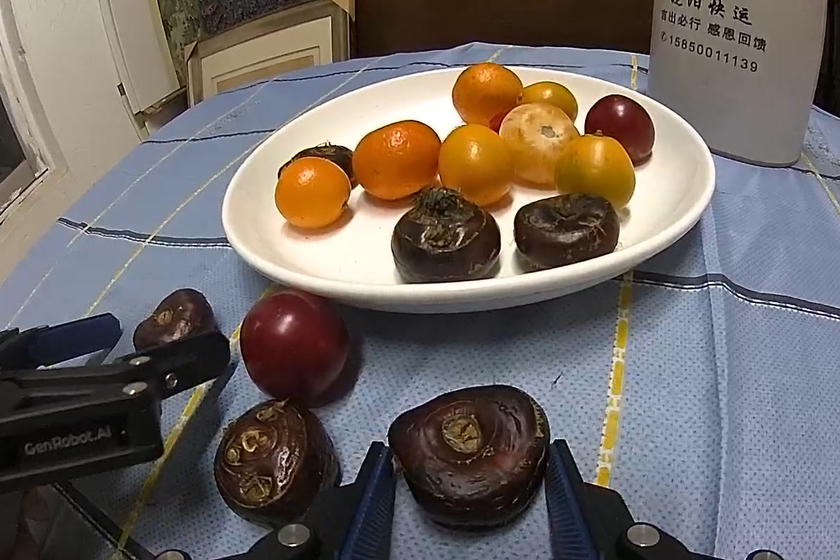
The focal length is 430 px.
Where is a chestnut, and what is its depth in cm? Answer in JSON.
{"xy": [469, 453], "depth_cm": 11.1}
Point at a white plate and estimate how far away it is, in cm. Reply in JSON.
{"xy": [344, 263], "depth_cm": 18.4}
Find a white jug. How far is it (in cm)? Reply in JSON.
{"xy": [739, 17], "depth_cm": 17.3}
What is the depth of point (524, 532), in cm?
11.4
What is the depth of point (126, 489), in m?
0.127
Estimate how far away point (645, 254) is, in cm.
13.1
